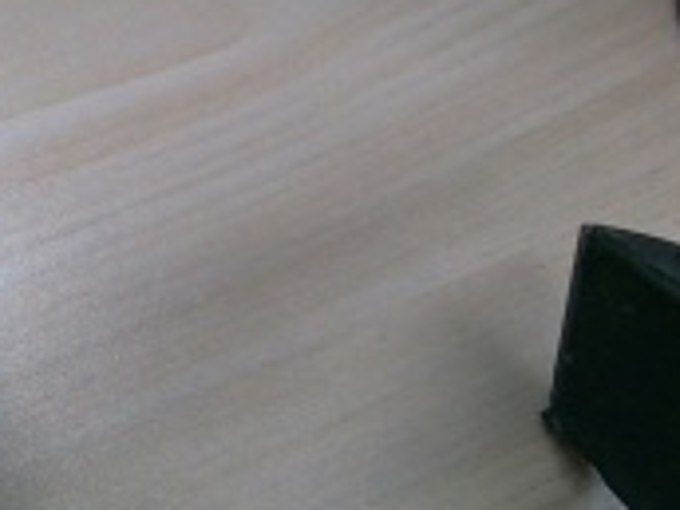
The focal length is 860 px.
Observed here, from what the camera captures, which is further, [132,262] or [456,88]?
[456,88]

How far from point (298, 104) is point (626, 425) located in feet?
0.201

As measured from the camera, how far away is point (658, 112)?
13.6 cm

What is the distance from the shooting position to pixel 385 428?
105 mm

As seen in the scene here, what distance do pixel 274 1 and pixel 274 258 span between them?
0.045 meters

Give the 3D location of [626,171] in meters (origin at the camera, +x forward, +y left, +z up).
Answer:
(0.129, -0.038, 0.012)

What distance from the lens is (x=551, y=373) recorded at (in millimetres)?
113

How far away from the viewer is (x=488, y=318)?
115mm

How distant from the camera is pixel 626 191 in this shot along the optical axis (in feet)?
0.420

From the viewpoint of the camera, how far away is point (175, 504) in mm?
96

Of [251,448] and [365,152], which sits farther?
[365,152]

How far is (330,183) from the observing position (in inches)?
4.70

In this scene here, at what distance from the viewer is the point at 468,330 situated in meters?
0.113

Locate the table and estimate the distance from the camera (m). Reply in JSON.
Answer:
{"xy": [104, 57], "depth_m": 0.122}

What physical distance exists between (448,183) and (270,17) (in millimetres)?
37

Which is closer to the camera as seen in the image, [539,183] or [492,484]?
[492,484]

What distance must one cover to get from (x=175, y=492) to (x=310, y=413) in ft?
0.061

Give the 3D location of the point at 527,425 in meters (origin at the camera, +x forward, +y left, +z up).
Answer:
(0.109, -0.021, -0.020)
